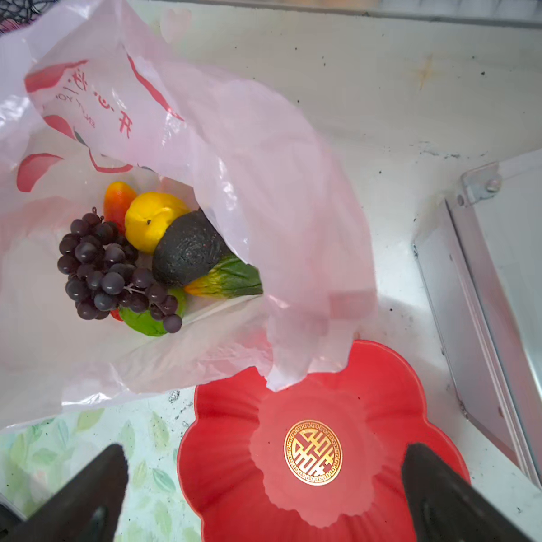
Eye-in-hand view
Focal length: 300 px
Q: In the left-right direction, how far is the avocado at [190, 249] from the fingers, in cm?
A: left: 7.3
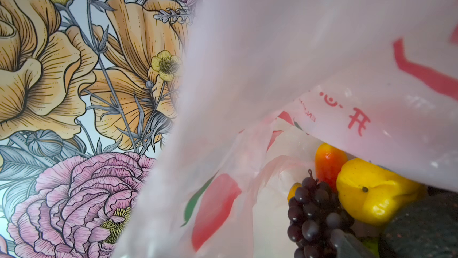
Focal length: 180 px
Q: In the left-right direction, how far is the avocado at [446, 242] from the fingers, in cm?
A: right: 12.7
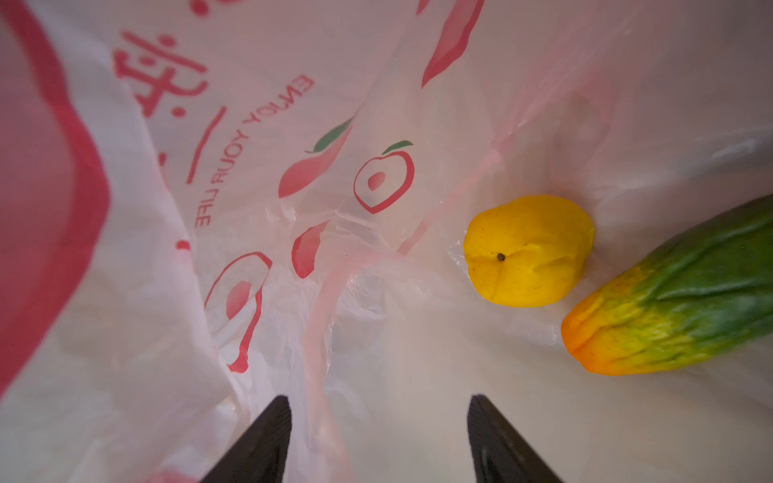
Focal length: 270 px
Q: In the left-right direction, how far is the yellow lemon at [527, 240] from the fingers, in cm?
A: right: 8.9
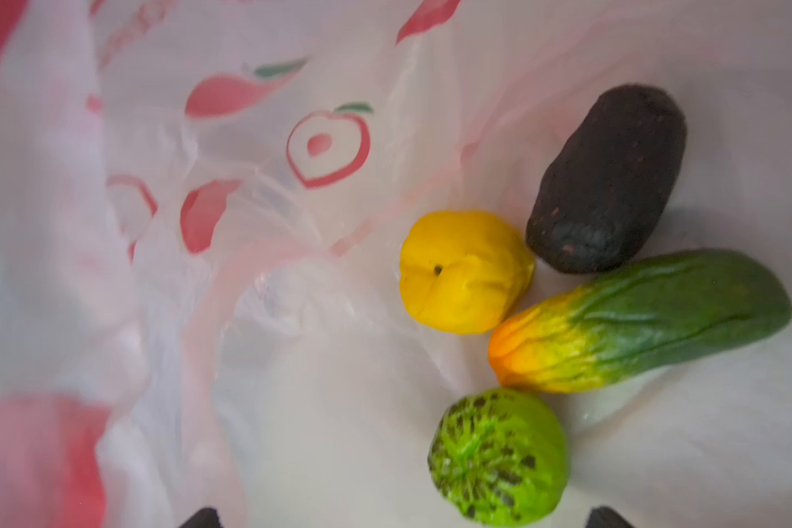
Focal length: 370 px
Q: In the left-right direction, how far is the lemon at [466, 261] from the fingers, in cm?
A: right: 3.2
